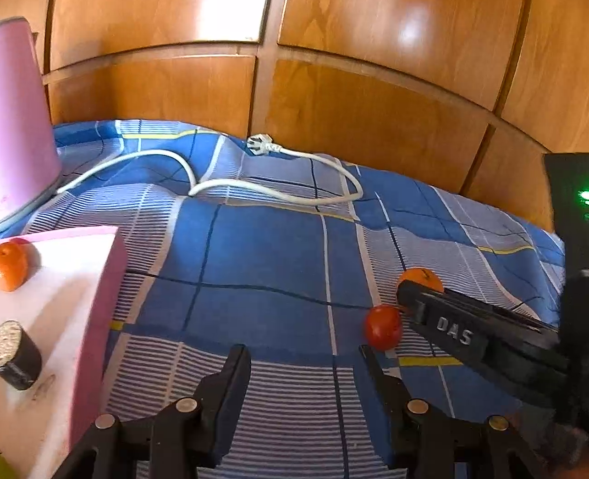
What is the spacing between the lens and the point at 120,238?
0.171 metres

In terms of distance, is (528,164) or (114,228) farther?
(528,164)

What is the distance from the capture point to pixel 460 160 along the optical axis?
0.425 m

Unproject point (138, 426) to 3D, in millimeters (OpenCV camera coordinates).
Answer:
(-47, 53, 60)

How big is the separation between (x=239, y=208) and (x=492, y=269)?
29.5 cm

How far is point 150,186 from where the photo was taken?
24.8 cm

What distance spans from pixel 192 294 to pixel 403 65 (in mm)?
403

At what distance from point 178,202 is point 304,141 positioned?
24.2 cm

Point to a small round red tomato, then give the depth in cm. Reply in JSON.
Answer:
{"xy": [383, 327], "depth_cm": 16.5}

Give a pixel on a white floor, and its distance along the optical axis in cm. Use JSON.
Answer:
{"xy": [64, 310], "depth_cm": 14.0}

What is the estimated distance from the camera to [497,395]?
146 mm

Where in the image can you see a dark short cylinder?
[14,361]

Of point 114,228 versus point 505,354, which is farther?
point 114,228

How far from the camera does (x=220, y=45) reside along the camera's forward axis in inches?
12.48

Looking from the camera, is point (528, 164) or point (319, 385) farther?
point (528, 164)

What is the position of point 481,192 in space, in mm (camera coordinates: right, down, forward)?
(363, -104, 462)

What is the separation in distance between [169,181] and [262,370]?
23.6 cm

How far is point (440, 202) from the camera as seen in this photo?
381mm

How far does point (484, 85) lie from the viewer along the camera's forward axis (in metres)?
0.337

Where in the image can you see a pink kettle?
[5, 127]

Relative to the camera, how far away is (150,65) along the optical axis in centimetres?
31.6
